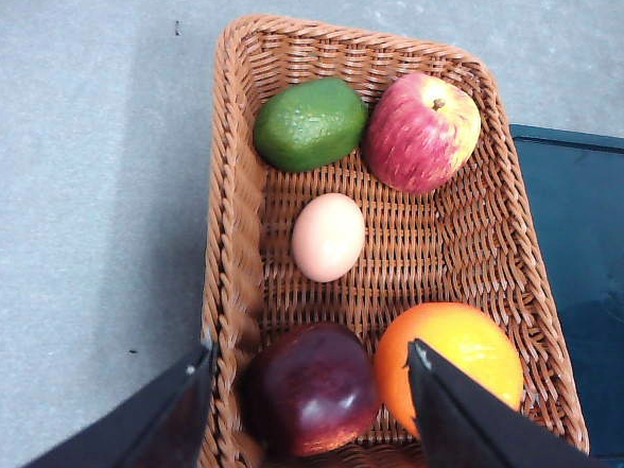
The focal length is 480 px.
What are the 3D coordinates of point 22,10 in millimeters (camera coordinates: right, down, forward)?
(-214, -166, 361)

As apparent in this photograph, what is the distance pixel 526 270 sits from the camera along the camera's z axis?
289 mm

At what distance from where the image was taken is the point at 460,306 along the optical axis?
0.266 metres

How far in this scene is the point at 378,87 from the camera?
359mm

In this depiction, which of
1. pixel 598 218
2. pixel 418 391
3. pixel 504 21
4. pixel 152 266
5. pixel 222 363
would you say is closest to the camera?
pixel 418 391

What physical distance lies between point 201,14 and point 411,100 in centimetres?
20.5

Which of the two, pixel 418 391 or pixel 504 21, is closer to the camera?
pixel 418 391

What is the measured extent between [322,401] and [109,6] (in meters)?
0.341

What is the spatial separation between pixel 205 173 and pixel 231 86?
0.232ft

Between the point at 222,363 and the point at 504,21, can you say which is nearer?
the point at 222,363

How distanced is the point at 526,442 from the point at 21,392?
26.5cm

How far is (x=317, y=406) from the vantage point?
0.726 feet

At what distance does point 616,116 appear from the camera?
461 mm

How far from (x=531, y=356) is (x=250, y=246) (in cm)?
17.3

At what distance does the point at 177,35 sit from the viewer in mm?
384

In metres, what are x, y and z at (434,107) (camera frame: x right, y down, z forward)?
(0.076, -0.079, 0.301)

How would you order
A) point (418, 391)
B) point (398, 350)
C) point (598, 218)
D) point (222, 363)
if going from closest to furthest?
1. point (418, 391)
2. point (222, 363)
3. point (398, 350)
4. point (598, 218)

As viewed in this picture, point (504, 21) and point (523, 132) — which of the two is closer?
point (523, 132)

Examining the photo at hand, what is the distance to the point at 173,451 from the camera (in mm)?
94

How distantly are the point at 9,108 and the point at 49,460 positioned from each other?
12.60 inches

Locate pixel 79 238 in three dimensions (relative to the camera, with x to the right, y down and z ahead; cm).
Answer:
(-14.3, 0.3, 29.9)

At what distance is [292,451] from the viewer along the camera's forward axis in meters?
0.227

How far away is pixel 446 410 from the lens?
0.311 feet
